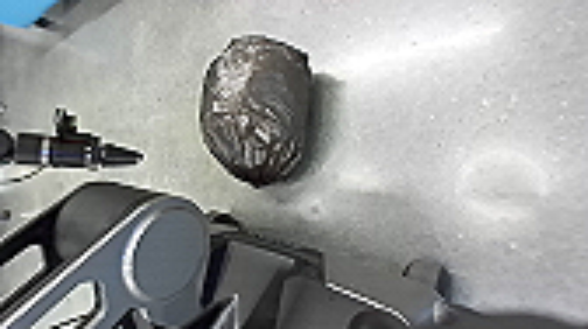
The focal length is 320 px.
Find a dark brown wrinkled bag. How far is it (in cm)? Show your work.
Location: (257, 82)
Endpoints: (244, 178), (264, 40)
Size in the image = √((264 - 244)² + (178 - 40)²) = 139 px
Physical size ≈ 32.5 cm
Depth = focal length × physical size / size in the image = 320 × 32.5 / 139 = 74.8 cm
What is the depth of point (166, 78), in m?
1.230
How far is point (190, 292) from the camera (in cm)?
38.1
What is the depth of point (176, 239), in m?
0.362
